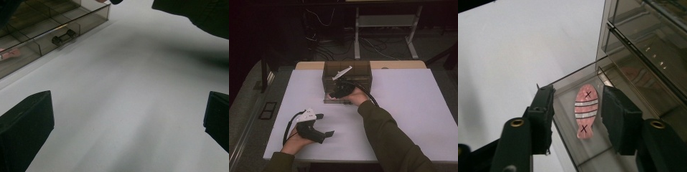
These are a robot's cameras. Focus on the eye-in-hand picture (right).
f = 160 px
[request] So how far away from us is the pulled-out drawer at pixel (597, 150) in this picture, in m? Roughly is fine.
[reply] Looks like 0.15 m.
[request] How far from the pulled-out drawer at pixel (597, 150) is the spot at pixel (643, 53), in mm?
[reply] They're about 94 mm apart.
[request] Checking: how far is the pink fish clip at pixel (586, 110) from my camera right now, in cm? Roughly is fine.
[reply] Roughly 16 cm from the viewpoint.
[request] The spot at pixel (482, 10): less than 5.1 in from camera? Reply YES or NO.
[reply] NO
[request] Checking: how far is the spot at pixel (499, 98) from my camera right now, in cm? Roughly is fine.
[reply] It's roughly 18 cm from the lens.
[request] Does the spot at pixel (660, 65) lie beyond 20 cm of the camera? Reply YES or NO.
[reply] NO
